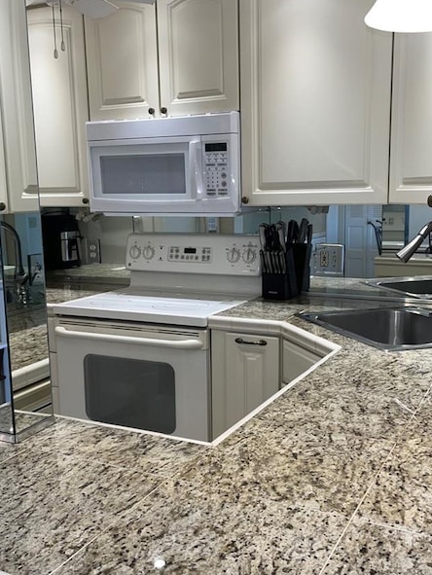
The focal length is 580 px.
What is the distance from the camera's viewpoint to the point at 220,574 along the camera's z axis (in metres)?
0.72

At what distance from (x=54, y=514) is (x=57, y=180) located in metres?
2.42

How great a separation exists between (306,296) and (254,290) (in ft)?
0.95

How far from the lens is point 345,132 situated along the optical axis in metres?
2.39

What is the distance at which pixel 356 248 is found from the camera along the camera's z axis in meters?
2.77

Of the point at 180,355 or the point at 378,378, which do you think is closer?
the point at 378,378

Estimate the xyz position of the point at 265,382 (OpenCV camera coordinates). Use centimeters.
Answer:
(20, 39, 237)

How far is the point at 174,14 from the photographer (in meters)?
2.64

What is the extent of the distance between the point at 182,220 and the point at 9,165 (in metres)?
2.04

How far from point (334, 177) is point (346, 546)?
73.6 inches

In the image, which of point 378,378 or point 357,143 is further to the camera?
point 357,143

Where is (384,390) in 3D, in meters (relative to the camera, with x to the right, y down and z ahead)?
(0.42, 0.25, 1.43)

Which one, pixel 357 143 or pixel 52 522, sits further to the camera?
pixel 357 143

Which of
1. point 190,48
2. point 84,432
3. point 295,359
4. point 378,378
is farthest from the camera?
point 190,48

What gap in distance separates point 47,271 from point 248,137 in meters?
1.61

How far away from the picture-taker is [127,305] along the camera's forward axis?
2.75 m

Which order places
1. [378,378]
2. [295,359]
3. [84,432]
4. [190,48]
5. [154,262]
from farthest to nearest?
[154,262] > [190,48] > [295,359] > [378,378] > [84,432]

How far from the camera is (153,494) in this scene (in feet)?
2.98

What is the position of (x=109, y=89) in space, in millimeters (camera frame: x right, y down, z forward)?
(-513, -952, 2826)

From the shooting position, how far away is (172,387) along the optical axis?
8.46 ft

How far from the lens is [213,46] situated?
8.44 feet

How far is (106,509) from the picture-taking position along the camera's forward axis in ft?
2.85

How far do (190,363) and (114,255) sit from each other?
1.24m
